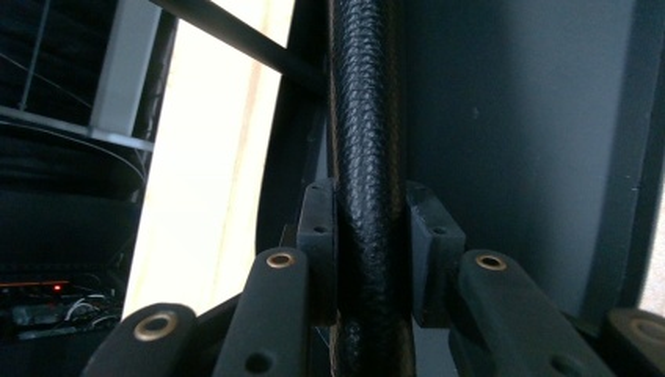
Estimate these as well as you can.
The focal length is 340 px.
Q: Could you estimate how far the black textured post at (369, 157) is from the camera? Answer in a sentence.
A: Its depth is about 9.2 cm.
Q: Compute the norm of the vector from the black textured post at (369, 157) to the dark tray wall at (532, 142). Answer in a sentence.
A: It's about 8.0 cm.
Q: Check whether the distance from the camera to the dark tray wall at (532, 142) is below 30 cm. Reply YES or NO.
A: YES
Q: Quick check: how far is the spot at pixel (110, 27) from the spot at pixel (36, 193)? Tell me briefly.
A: Estimated: 74.0 cm.
